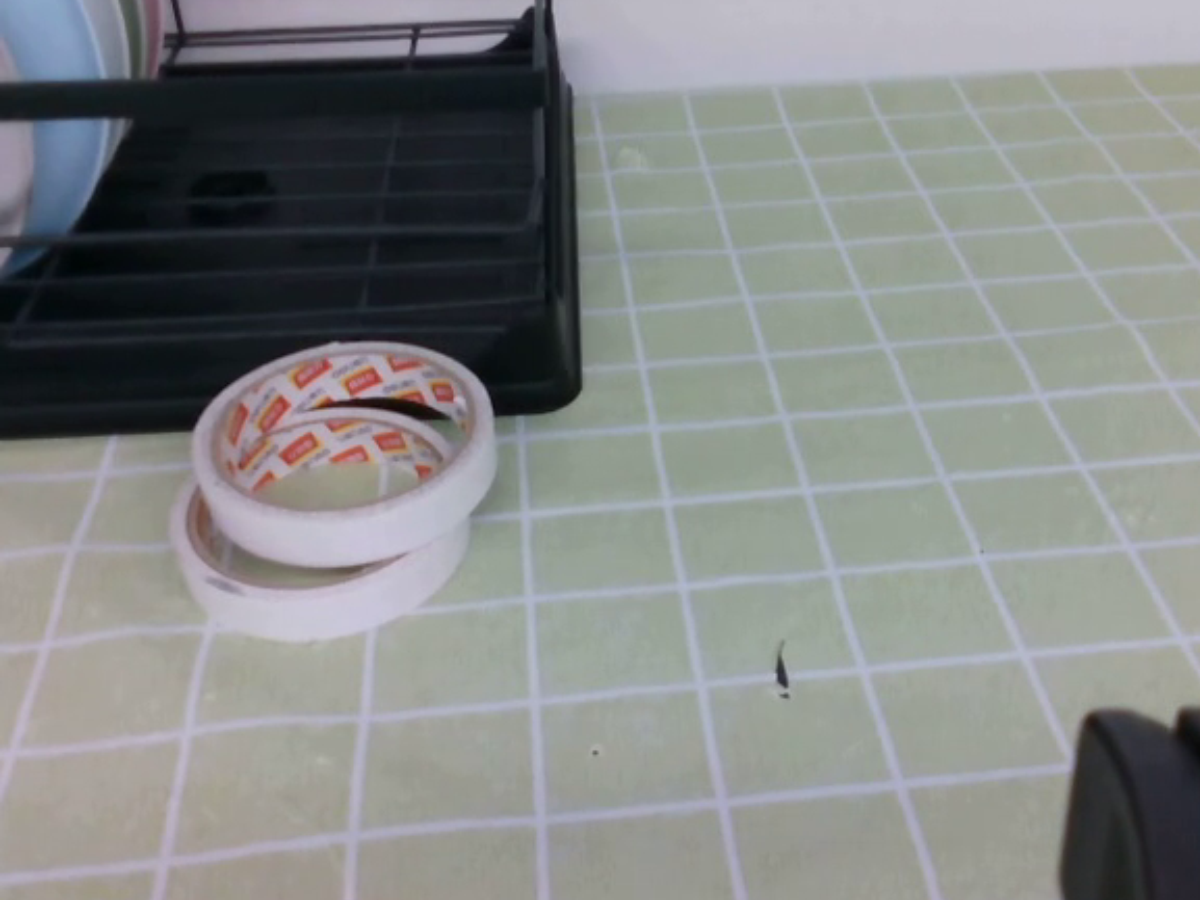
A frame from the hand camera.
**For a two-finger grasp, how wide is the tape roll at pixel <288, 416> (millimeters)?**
92 mm

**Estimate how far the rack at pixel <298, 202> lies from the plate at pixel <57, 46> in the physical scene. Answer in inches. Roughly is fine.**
5 in

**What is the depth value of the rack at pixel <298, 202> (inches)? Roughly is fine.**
22 in

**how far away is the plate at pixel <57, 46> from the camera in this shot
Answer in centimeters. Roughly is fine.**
46 cm

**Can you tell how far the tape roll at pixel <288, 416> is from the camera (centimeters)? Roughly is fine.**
43 cm

